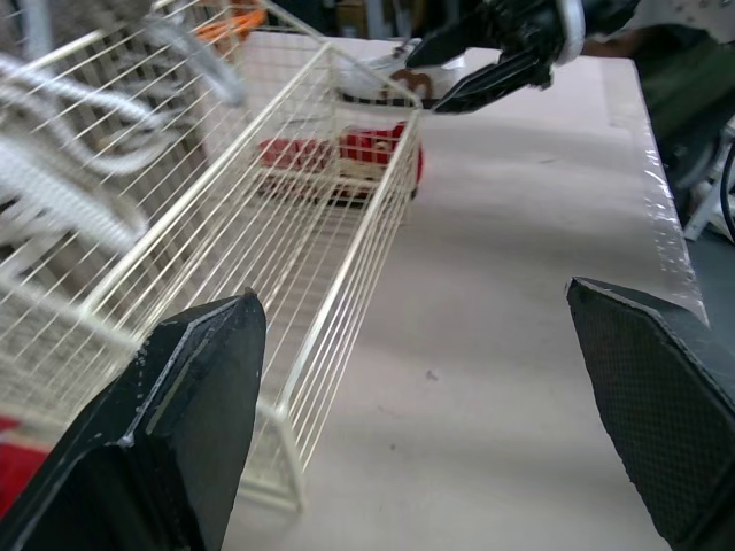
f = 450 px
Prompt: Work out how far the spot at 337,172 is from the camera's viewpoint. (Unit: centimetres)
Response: 39.7 cm

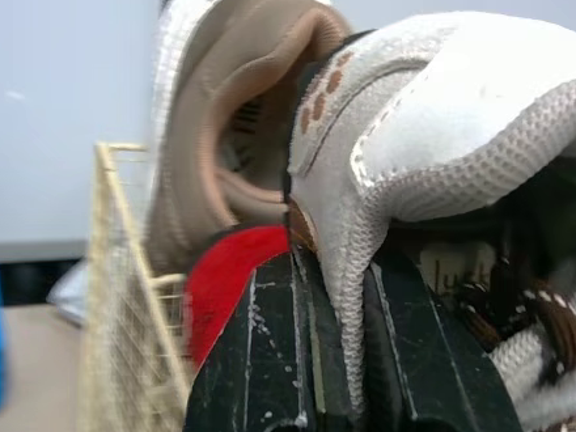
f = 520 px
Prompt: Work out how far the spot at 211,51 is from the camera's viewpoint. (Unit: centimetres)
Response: 19.9 cm

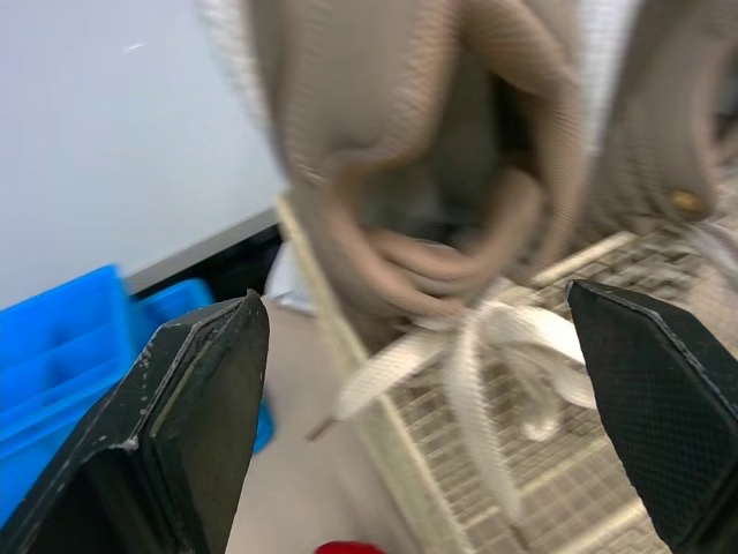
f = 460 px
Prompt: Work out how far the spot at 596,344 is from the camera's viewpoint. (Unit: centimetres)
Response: 9.0 cm

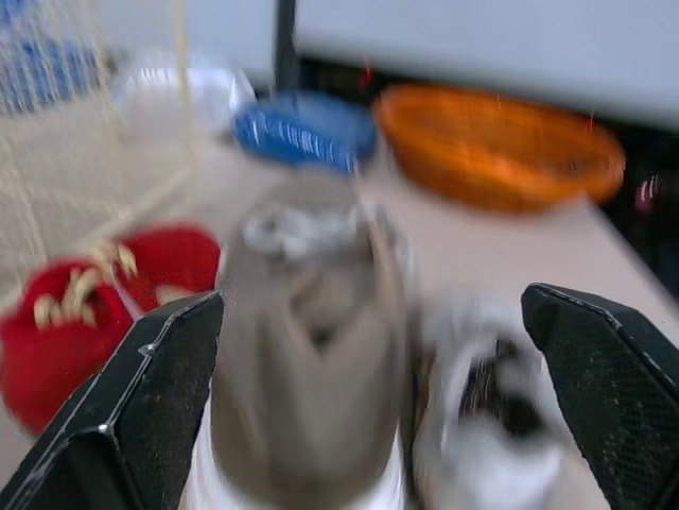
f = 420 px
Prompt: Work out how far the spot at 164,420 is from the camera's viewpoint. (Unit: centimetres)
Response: 6.9 cm

